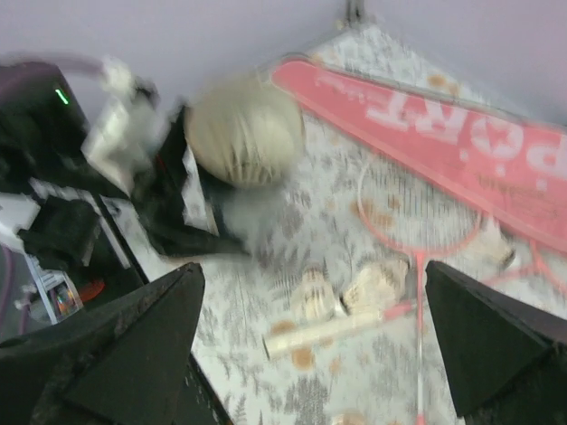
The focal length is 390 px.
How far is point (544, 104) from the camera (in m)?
0.708
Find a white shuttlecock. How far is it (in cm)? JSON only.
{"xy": [374, 293], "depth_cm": 51.5}
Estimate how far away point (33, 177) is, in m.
0.345
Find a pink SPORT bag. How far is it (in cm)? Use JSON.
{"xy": [563, 192], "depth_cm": 61.6}
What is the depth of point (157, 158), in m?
0.313
